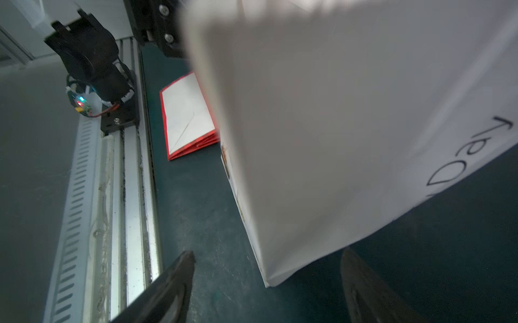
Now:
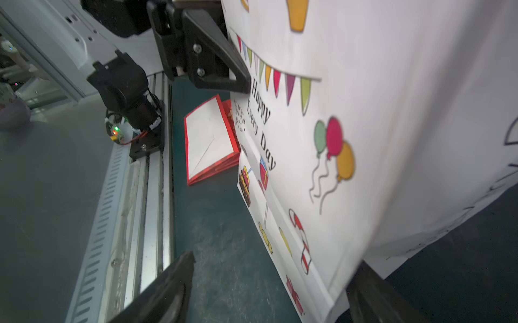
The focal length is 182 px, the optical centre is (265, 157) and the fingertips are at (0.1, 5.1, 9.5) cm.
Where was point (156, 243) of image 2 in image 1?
[139, 214]
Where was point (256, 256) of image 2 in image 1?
[237, 222]
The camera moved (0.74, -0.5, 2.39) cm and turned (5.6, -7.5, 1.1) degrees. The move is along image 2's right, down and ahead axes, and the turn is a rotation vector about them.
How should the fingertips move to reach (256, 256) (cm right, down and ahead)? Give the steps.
In image 1: (237, 222)
Lens distortion: small, but non-square pixels can throw off triangulation
Depth ~ 24.5 cm
Right of the camera ~ -1.2 cm
Down from the camera ~ 12.5 cm
Offset = (right, down, depth) - fingertips = (-1.2, 12.5, 24.5) - (0.1, 5.1, 9.5) = (-1.3, 7.4, 15.0) cm
If I closed now, would that point be between the fingertips? no
